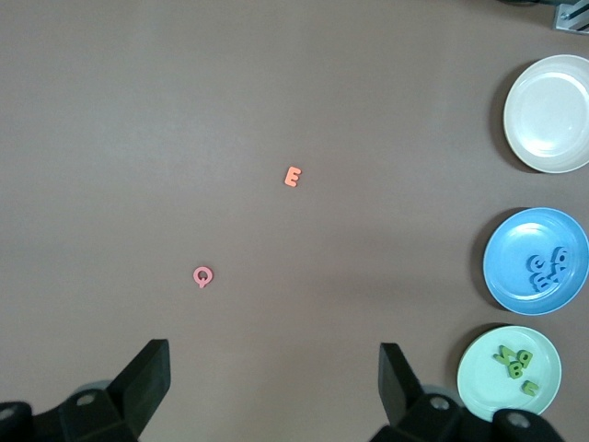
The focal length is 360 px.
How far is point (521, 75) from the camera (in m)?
0.60
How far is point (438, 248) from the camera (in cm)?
65.1
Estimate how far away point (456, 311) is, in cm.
66.6
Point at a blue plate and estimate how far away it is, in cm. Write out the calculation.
Pixel: (511, 253)
Opposite edges: (535, 208), (535, 315)
Apparent size = 315 - 208 = 107 px
True size: about 19.6 cm
Depth = focal length * true size / apparent size = 360 * 19.6 / 107 = 65.9 cm
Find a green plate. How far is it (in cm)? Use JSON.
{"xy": [483, 378], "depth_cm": 67.6}
